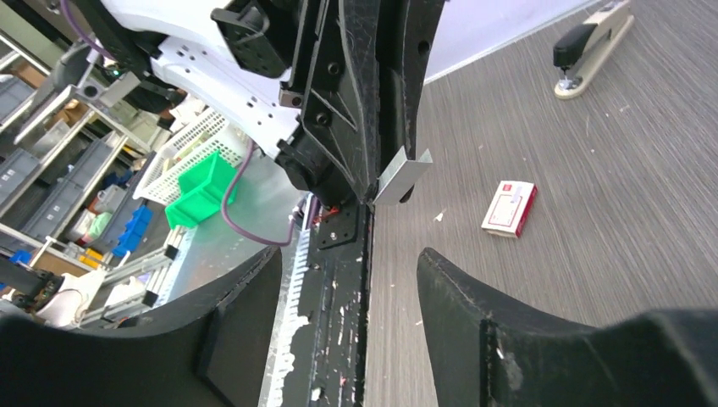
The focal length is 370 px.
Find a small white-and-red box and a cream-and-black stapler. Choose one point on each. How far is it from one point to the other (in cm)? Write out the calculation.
Small white-and-red box: at (515, 195), depth ≈ 41.8 cm
Cream-and-black stapler: at (584, 48), depth ≈ 44.1 cm
Offset across the image ≈ 20.4 cm
Depth offset = 44.1 - 41.8 = 2.3 cm
Straight-line distance = √(offset across the image² + depth offset²) = √(20.4² + 2.3²) = 20.5 cm
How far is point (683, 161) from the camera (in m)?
0.349
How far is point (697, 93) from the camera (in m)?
0.382
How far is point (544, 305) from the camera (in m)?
0.344
